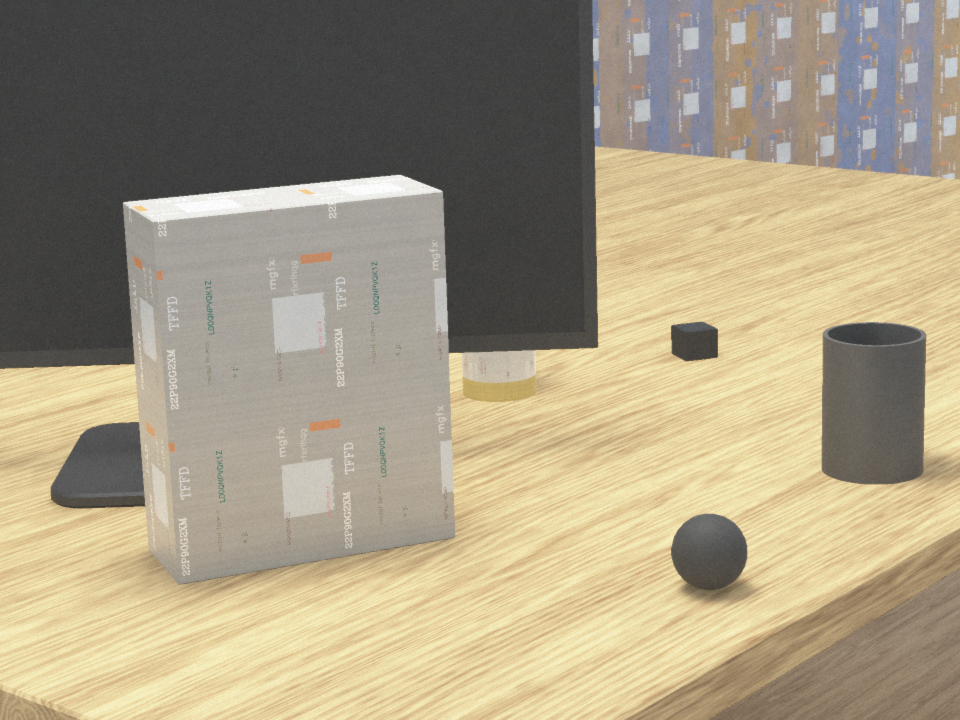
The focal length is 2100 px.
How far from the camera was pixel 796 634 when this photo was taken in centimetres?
113.9

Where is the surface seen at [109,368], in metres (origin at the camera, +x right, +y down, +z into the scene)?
(-0.302, 0.007, 1.711)

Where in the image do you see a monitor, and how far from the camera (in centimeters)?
[280, 122], 137.8 centimeters

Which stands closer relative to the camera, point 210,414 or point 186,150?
point 210,414

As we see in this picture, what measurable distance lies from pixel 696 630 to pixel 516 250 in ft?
1.20

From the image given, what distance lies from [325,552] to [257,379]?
116 millimetres

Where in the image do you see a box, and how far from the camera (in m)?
(291, 373), 1.213 m

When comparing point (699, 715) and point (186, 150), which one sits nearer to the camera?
point (699, 715)

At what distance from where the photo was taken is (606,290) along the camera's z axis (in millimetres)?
1936

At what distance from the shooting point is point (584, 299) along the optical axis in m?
1.41

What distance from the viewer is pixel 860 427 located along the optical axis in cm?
134.9

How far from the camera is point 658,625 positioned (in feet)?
3.71

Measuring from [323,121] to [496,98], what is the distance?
0.11 meters

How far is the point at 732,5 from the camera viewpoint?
553.3 cm

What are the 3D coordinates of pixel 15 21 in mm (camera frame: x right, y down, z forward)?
(-300, -219, 1358)

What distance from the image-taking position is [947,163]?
616.3 centimetres

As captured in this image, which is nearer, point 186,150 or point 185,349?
point 185,349

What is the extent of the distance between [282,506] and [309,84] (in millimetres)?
301

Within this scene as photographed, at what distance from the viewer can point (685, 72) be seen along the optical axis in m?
5.48
